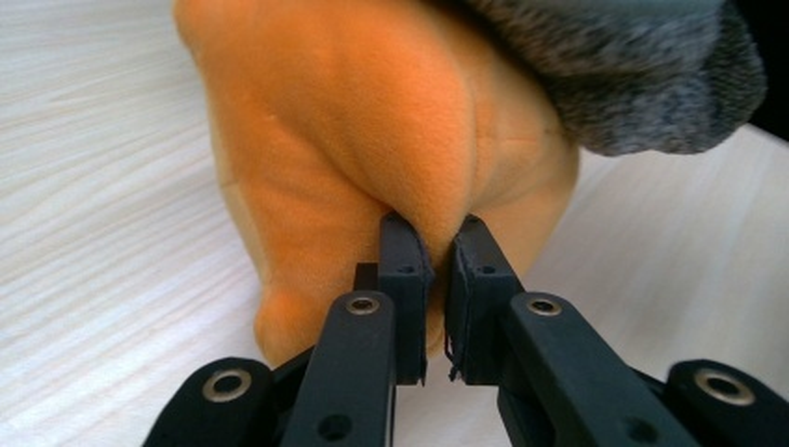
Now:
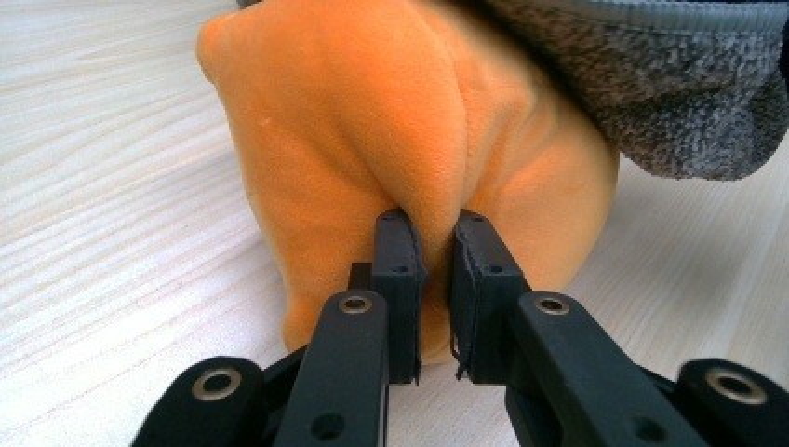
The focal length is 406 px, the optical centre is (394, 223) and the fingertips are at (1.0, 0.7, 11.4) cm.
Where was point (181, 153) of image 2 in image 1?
[154, 196]
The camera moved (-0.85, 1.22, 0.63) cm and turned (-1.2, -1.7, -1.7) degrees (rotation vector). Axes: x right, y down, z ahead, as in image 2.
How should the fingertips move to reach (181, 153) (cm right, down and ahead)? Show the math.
Same point in image 1: (154, 196)
Lens distortion: small
With the camera's turn undone = (154, 196) rotated by (1.2, 1.7, 1.7) degrees = (171, 181)
Parallax in y = 181 − 153 = 28 px
Pixels from centre = 181 − 223 = -42 px
Depth = (focal length × move down − pixels from centre × move ahead) / parallax = (406 × 1.22 − (-42) × 0.63) / 28 = (495.32 − (-26.46)) / 28 = 521.78 / 28 = 18.6 cm
Right of the camera = (x − centre x) × depth / focal length = (181 − 394) × 18.6 / 406 = -9.8 cm
Down from the camera = (y − centre y) × depth / focal length = (153 − 223) × 18.6 / 406 = -3.2 cm
Offset = (right, down, depth) − fingertips = (-9.8, -3.2, 18.6) − (1.0, 0.7, 11.4) = (-10.8, -3.9, 7.2) cm
Between the fingers? no
